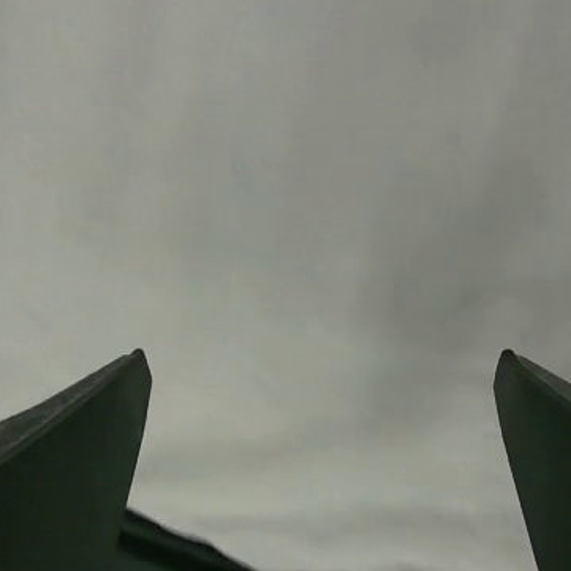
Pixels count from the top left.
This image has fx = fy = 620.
tool tip to the cloth at <321, 155>:
11 cm.
